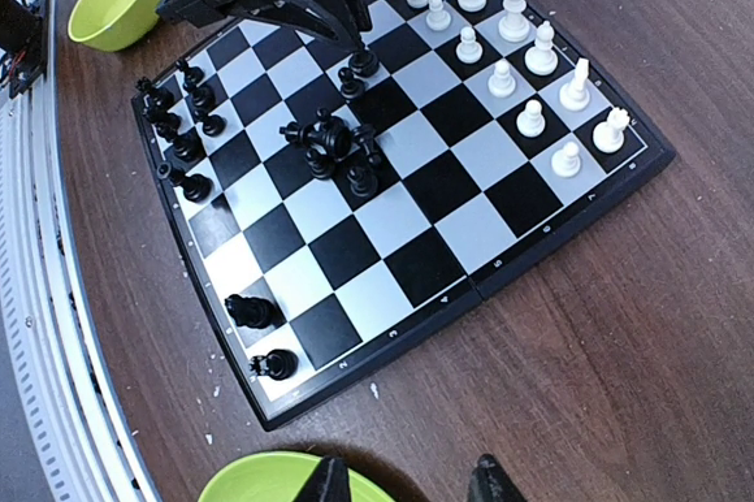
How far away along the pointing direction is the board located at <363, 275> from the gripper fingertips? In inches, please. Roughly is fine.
6 in

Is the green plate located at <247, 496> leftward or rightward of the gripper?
Left

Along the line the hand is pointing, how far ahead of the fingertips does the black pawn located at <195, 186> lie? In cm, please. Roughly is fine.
19 cm

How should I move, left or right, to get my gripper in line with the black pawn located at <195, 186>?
Left

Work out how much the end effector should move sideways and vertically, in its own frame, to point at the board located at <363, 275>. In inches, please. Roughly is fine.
Left 1 in; down 1 in

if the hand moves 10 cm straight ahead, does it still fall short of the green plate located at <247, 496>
No

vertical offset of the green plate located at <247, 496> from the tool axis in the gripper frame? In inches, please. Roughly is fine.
Down 6 in

